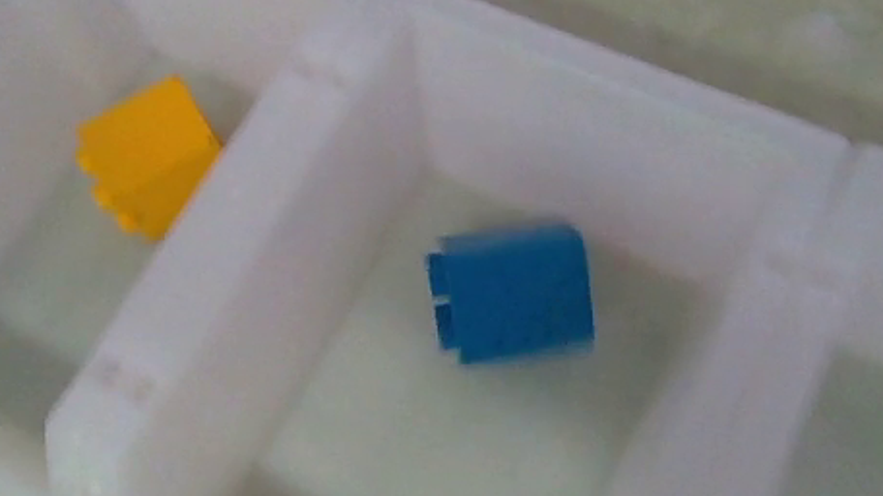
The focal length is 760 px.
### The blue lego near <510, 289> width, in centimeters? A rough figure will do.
About 4 cm

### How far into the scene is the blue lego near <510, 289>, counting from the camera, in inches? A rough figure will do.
About 8 in

